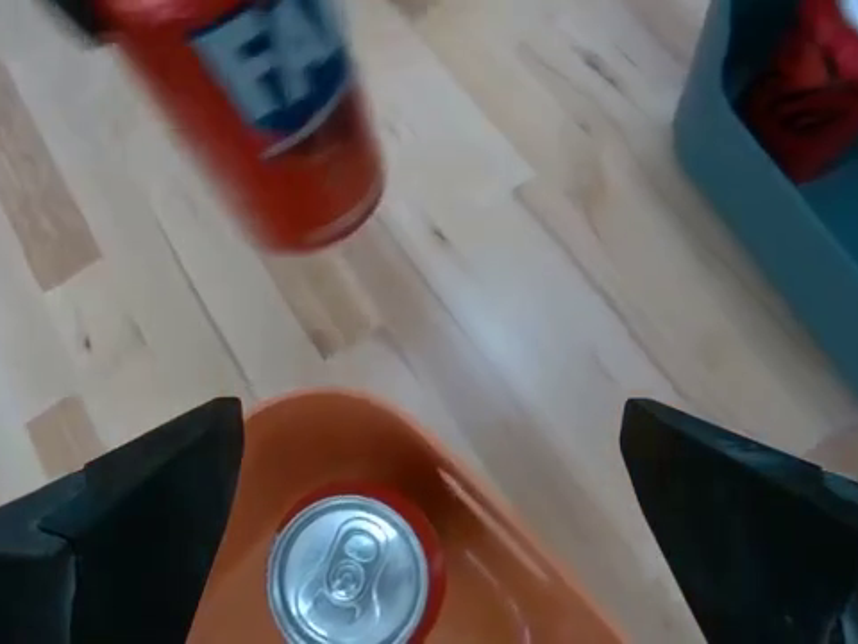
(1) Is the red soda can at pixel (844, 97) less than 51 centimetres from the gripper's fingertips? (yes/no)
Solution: yes
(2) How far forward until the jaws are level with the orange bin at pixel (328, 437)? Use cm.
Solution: 12.7 centimetres
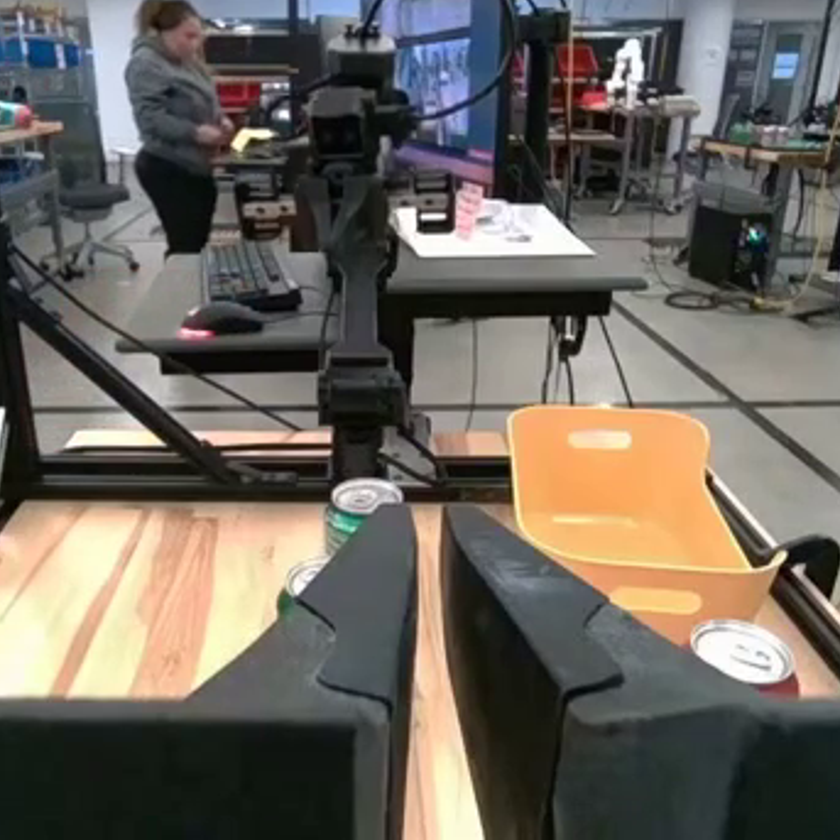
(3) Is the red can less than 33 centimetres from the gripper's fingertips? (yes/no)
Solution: no
